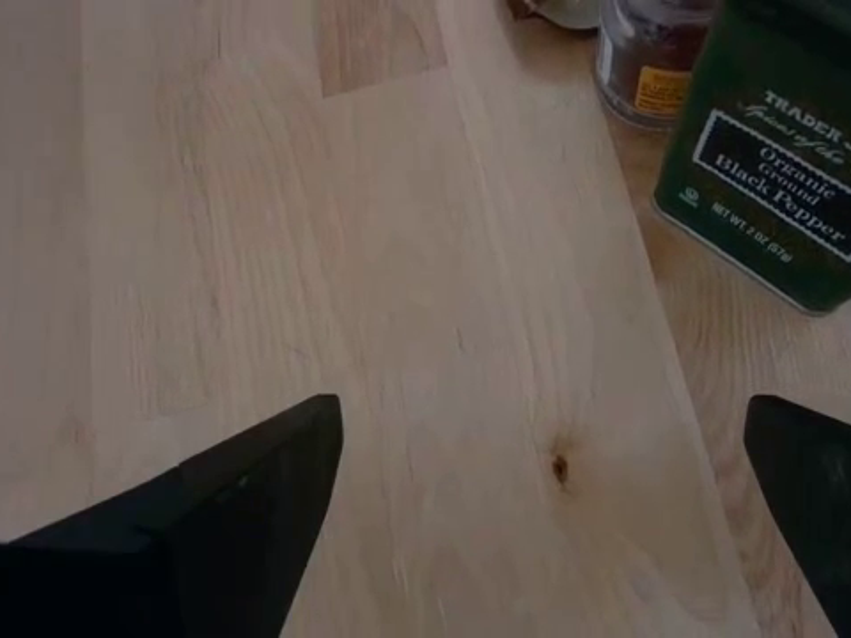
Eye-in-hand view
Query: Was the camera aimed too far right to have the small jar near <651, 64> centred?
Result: no
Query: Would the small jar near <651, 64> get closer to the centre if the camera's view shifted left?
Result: no
